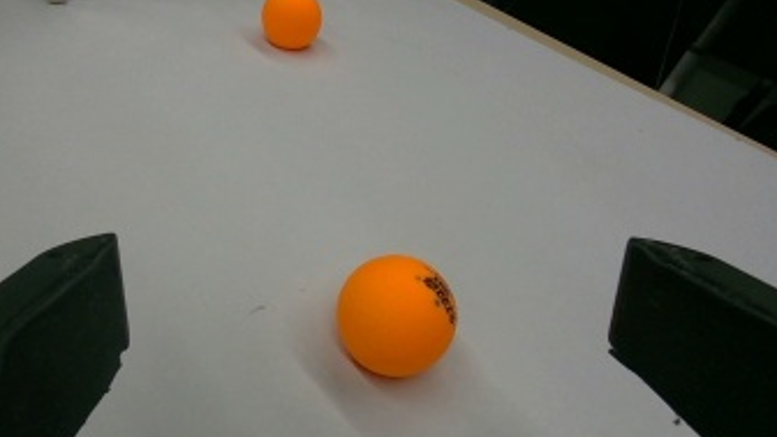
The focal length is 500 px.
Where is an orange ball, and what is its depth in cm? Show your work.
Position in the image: (290, 12)
Edge pixels: (262, 17), (320, 17)
Size in the image = 320 - 262 = 58 px
Physical size ≈ 3.8 cm
Depth = focal length * physical size / size in the image = 500 * 3.8 / 58 = 32.8 cm
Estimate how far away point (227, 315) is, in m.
0.181
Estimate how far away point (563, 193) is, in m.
0.280
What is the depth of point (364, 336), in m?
0.157
